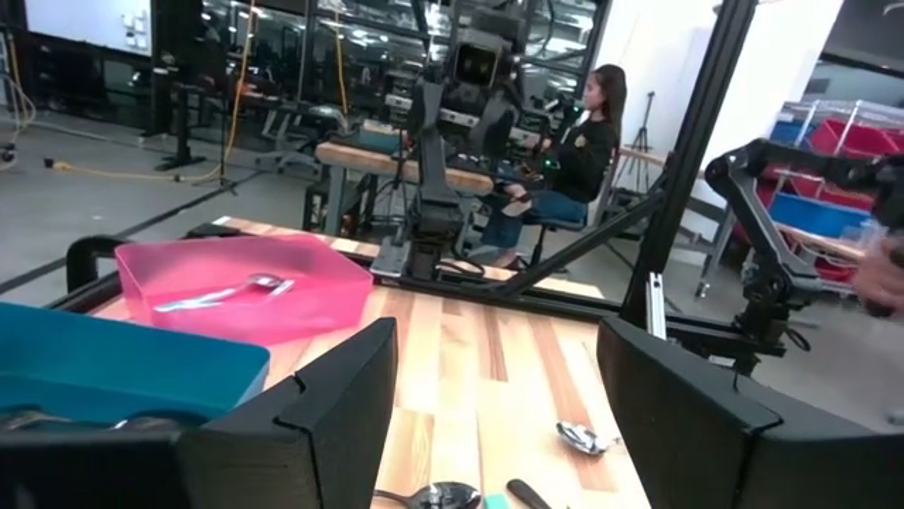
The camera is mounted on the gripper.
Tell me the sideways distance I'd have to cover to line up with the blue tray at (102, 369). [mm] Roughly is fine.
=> Probably 325 mm left.
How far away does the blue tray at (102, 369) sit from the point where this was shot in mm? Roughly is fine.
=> About 401 mm.
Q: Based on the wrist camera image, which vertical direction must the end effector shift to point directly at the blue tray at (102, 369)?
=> Looks like down.
